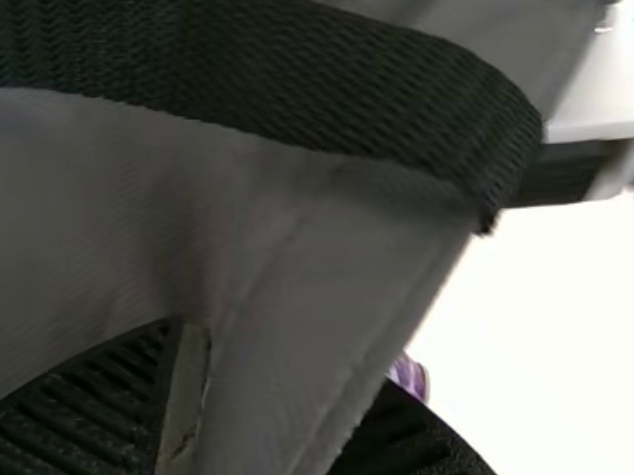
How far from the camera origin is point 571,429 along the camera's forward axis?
439 millimetres

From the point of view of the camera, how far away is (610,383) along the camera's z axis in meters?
0.466

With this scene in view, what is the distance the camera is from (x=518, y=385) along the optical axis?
427 millimetres

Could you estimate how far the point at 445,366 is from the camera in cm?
40.4

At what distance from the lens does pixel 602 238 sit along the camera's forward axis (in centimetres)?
49.7

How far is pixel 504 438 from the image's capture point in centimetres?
41.2

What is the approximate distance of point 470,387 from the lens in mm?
409

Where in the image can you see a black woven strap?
(181, 43)
